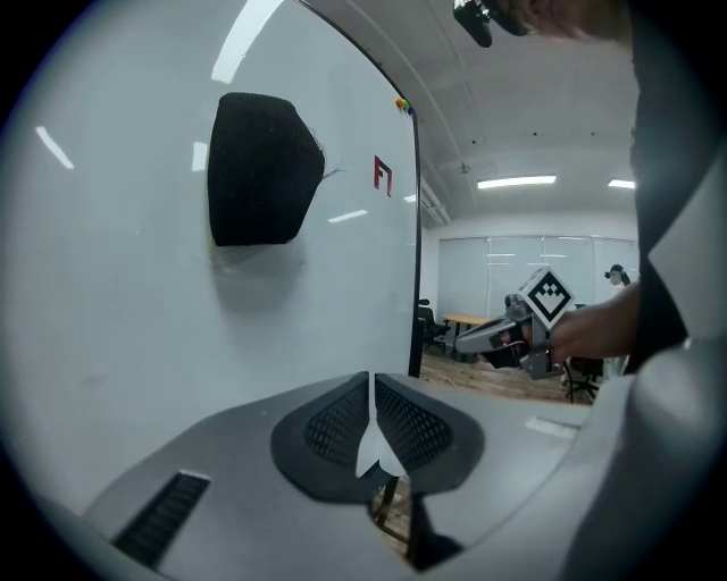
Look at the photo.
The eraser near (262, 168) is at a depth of 0.08 m.
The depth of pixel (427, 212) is 3.29 m.
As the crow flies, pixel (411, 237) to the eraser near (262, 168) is 0.30 m.
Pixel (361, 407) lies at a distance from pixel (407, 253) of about 0.28 m.
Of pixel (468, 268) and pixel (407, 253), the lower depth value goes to pixel (407, 253).
